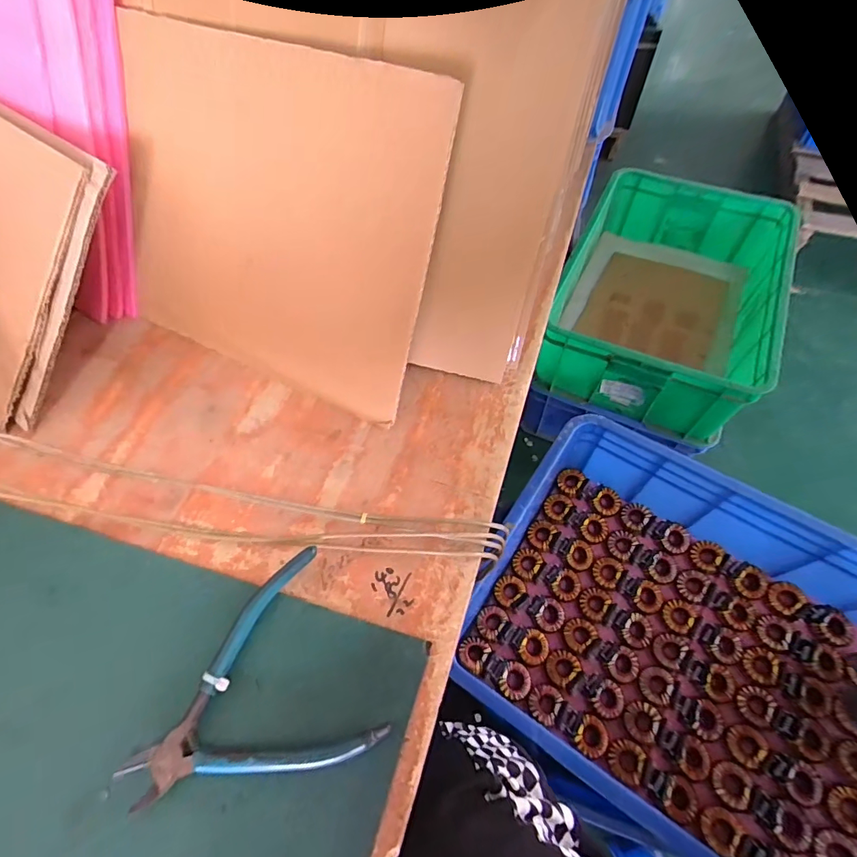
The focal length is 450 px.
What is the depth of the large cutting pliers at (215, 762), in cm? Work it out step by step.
Opposite edges: (315, 548), (131, 812)
Real size parallel to the image plane ≈ 19.4 cm
Size in the image = sqrt((315 - 131)^2 + (812 - 548)^2) = 322 px
Distance = focal length * real size / size in the image = 450 * 19.4 / 322 = 27.1 cm
